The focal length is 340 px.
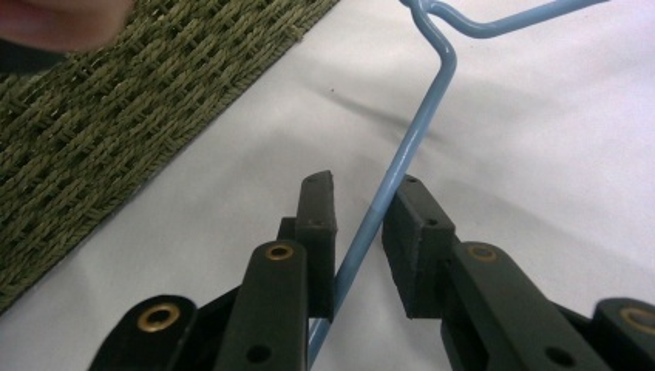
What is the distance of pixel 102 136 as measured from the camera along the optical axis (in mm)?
166

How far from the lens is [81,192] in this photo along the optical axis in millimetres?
172

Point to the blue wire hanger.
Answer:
(402, 166)

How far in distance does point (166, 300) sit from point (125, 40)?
142 millimetres

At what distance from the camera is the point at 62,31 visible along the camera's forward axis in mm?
74

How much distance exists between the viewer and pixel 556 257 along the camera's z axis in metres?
0.10

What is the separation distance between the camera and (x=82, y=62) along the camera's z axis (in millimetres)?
147

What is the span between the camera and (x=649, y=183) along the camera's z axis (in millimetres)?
101

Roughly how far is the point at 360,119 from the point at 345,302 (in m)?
0.08

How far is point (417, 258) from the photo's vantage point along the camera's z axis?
7.3cm

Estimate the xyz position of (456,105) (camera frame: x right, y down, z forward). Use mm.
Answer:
(54, -33, 139)

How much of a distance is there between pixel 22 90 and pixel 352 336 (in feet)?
0.55

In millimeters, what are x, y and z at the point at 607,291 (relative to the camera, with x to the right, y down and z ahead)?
(78, 29, 92)

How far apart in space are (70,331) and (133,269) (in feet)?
0.13

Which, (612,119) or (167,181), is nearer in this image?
(612,119)

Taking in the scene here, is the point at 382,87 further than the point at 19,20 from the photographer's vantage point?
Yes

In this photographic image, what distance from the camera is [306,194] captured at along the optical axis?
9.1cm

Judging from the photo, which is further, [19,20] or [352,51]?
[352,51]
